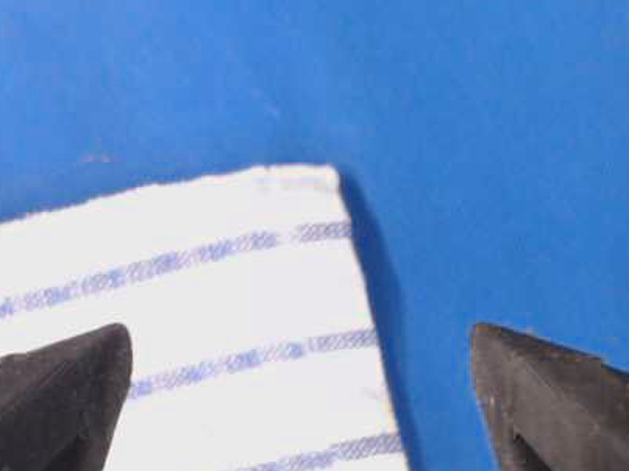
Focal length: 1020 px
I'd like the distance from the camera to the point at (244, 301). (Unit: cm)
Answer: 24.9 cm
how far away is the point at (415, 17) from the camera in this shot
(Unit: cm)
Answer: 27.9 cm
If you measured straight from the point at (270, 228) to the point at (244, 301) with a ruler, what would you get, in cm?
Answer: 2.0 cm
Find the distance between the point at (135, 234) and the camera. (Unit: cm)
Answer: 25.1 cm
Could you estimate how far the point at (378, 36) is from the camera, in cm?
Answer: 27.6 cm
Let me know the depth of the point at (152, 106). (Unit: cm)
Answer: 26.3 cm
